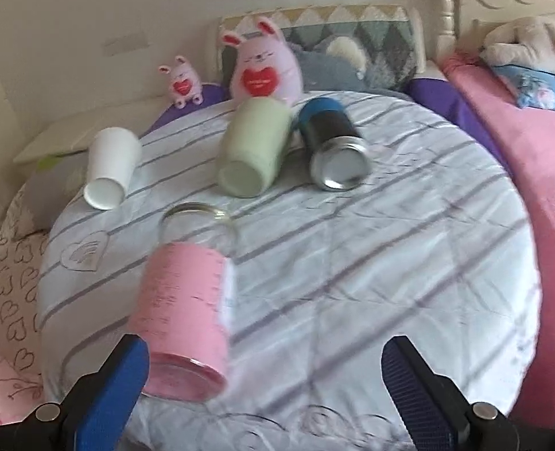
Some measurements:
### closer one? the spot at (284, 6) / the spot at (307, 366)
spot at (307, 366)

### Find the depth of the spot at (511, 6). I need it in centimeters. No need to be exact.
92

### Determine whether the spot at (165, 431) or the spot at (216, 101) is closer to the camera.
spot at (165, 431)

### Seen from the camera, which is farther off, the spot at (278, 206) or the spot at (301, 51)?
spot at (301, 51)

